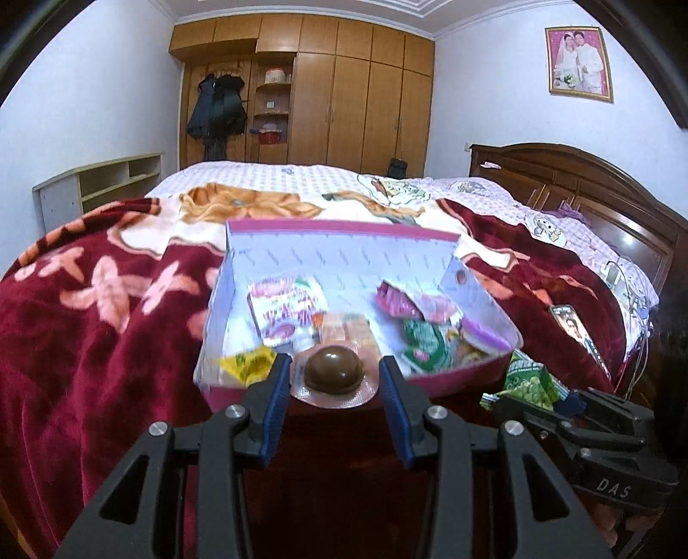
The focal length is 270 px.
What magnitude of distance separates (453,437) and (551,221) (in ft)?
4.450

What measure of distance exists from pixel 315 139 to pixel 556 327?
2836 mm

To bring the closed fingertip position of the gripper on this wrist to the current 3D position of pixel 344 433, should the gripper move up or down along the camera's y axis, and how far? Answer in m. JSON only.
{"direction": "down", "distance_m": 0.063}

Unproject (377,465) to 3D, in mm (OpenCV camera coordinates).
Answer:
(29, 113, 147)

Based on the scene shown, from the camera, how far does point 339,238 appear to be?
0.283m

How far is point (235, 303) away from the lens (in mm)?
281

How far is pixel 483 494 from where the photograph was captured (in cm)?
12.5

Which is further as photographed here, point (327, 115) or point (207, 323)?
point (327, 115)

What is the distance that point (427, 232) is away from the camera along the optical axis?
0.291 metres

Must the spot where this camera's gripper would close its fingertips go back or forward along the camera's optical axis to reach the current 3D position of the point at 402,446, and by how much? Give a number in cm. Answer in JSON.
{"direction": "back", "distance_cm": 5.8}

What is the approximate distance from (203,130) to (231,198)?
2.695 meters

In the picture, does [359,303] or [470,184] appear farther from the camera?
[470,184]

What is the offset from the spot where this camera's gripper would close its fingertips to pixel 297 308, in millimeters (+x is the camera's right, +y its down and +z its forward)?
(-32, -22, 110)

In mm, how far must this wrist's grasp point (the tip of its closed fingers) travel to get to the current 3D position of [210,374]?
102

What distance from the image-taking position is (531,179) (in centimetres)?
128.6

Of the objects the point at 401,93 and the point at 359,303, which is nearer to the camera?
the point at 359,303

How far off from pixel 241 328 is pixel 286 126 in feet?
10.188

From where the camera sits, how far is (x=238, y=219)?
249mm

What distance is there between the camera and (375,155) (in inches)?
104.31

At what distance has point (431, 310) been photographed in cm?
24.2

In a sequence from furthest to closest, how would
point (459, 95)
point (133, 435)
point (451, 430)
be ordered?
point (459, 95) > point (133, 435) > point (451, 430)

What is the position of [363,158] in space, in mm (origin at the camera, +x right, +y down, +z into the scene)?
(346, -1512, 2648)

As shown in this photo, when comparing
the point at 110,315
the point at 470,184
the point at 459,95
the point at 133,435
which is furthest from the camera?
the point at 459,95

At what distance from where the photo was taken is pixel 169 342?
0.668ft

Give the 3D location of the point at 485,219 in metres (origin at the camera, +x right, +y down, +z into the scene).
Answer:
(0.451, -0.221, 0.665)

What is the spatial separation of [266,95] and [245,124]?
450 mm

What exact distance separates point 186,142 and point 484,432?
12.173ft
